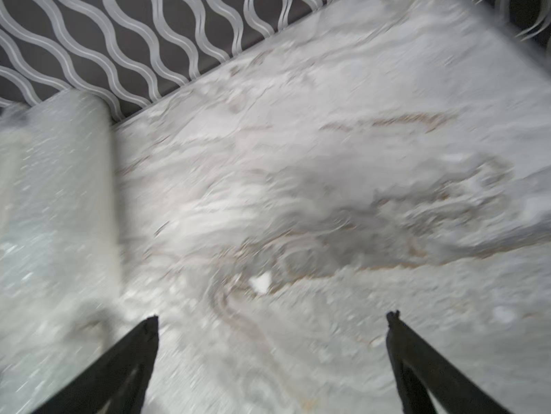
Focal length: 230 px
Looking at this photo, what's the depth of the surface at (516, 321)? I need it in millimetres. 155 mm
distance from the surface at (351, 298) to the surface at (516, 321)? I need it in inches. 4.1 in
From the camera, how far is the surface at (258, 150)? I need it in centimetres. 27.7 cm
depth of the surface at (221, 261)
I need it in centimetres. 24.0 cm
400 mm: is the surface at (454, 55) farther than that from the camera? no
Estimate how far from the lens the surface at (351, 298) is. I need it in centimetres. 19.1 cm
